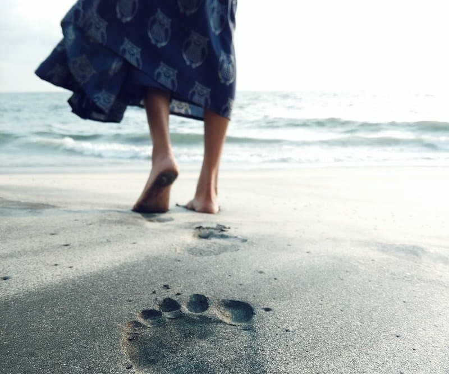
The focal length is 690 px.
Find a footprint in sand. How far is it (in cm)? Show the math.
Pixel: (192, 337)
Opposite edges: (122, 341), (253, 336)
Span in the image = sqrt((253 - 122)^2 + (341 - 336)^2) = 131 px
True span ≈ 9.5 cm
Distance from the camera = focal length * true span / span in the image = 690 * 9.5 / 131 = 50.0 cm
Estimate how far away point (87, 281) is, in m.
0.561
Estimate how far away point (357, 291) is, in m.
0.567
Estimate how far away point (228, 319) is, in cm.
52.5
